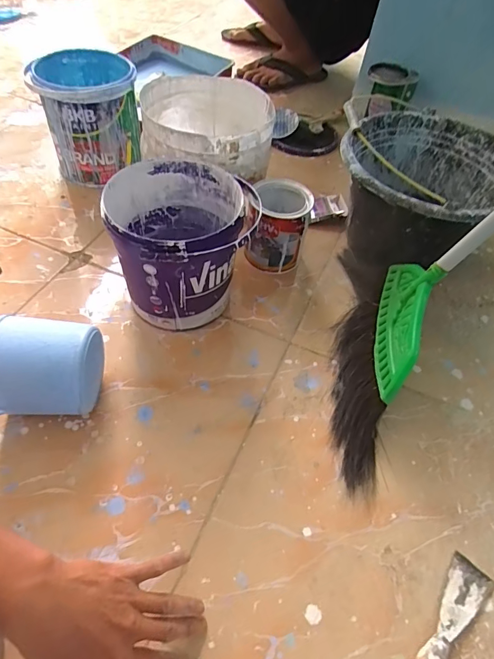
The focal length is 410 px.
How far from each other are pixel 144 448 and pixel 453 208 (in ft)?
1.72

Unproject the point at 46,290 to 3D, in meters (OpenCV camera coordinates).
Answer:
(-0.326, -0.063, 0.671)

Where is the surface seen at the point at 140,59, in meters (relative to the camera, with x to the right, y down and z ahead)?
(-0.278, -0.702, 1.075)

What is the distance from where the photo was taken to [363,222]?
0.70 m

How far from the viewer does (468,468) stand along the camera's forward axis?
1.775ft

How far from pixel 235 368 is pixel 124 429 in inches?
6.87

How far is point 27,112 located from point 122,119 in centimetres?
41.5

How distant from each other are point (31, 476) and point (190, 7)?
1817mm

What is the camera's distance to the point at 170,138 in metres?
0.65

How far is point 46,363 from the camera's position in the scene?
0.47 m

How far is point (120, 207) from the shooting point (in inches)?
23.33

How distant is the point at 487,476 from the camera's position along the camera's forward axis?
537 mm

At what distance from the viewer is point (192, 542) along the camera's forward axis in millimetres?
467

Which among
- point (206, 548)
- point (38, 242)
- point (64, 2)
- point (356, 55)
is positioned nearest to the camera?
point (206, 548)

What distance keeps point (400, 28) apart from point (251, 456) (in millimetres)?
1059

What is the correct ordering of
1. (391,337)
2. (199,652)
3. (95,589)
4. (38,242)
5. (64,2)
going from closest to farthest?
(95,589) < (199,652) < (391,337) < (38,242) < (64,2)

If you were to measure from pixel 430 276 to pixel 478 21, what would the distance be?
32.54 inches

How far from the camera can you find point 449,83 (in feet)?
3.56

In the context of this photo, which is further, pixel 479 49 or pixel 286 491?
pixel 479 49

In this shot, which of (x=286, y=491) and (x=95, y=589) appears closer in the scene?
(x=95, y=589)

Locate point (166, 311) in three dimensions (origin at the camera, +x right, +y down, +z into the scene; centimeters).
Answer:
(-11.7, -2.6, 59.8)

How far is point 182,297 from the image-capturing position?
57.3cm

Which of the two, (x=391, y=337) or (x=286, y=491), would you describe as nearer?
(x=286, y=491)
